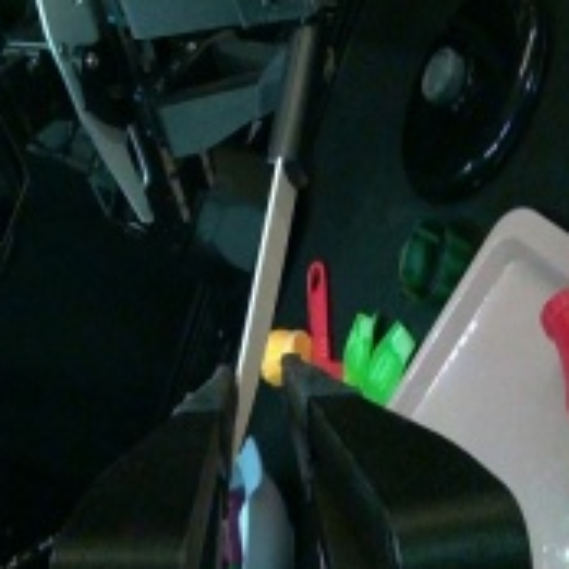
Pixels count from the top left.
Point column 410, row 276 is at a depth of 0.36 m.
The estimated depth of point column 413, row 557 from the camera is 0.07 m.
The estimated distance from point column 410, row 276 to point column 253, row 567 is 0.20 m.
From the viewpoint of this photo, point column 253, row 567 is 0.39 m away.
Measured from the camera, point column 479, row 547 is 0.07 m away.
Point column 518, row 119 appears at a camera distance of 0.32 m.
